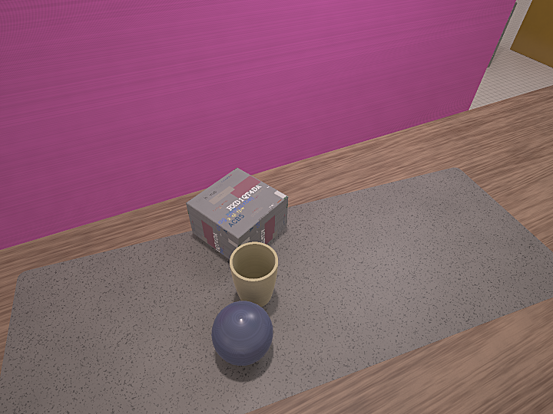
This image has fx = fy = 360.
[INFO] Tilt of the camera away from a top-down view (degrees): 45
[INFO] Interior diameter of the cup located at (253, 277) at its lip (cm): 4.4
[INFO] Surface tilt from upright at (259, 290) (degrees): 4
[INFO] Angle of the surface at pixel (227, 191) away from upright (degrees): 90
